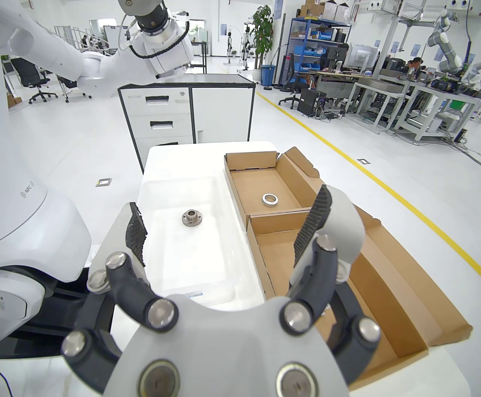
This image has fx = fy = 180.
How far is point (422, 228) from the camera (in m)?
1.416
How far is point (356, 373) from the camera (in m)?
0.050
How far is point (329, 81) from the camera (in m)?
3.471
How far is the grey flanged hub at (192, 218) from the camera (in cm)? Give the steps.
Real size ≈ 5.5 cm
Endpoints: (182, 218), (202, 218)
Size in the image = 202 - 182 = 20 px
Distance = focal length * real size / size in the image = 180 * 5.5 / 20 = 49.5 cm
